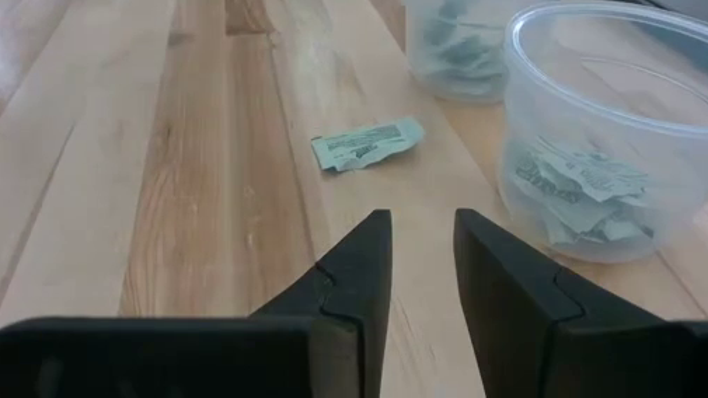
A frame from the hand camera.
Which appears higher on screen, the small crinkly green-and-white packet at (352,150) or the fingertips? In the 2D image, the small crinkly green-and-white packet at (352,150) appears higher than the fingertips.
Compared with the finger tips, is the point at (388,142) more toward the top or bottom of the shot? The point at (388,142) is closer to the top edge than the finger tips.
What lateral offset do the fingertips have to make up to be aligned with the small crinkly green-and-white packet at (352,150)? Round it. Left 1 inch.
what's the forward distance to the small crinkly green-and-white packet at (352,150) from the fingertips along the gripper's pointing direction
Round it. 6 inches.
